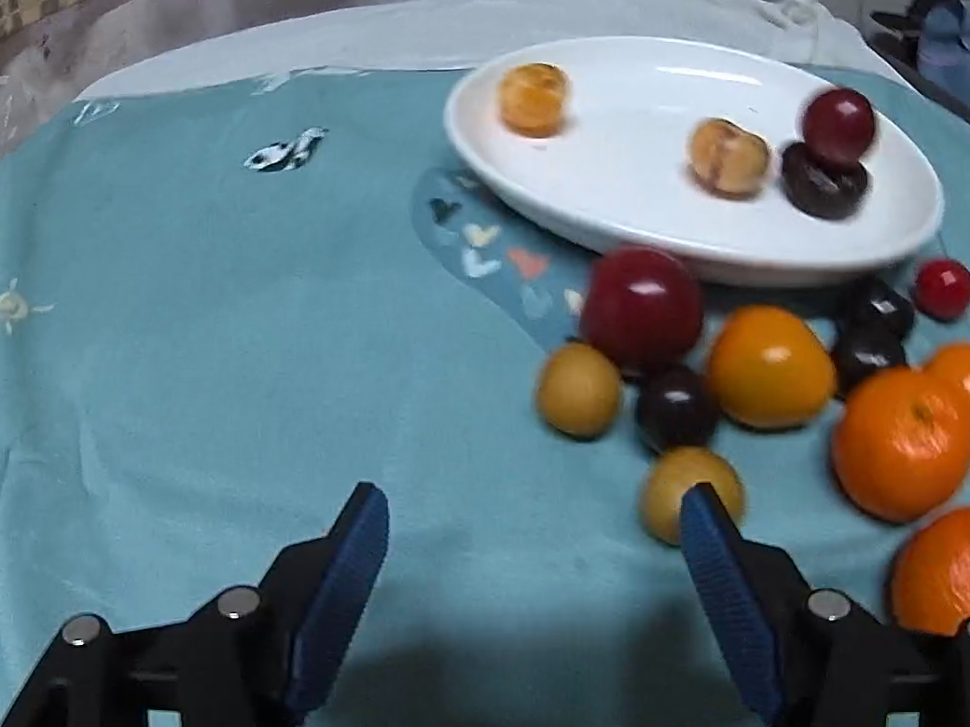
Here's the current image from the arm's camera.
How much jaw opening does the large red plum at (642,309) require? A rough figure will do.
38 mm
Is the yellow-orange fruit at (770,365) or the teal printed cloth at (159,359) the nearer one?
The yellow-orange fruit
Give me the direct distance from the yellow-orange fruit at (770,365) to the teal printed cloth at (159,359). A rough figure will do.
218 mm
How much distance separates the camera from the large red plum at (642,309)? A rough figure will do.
167 mm
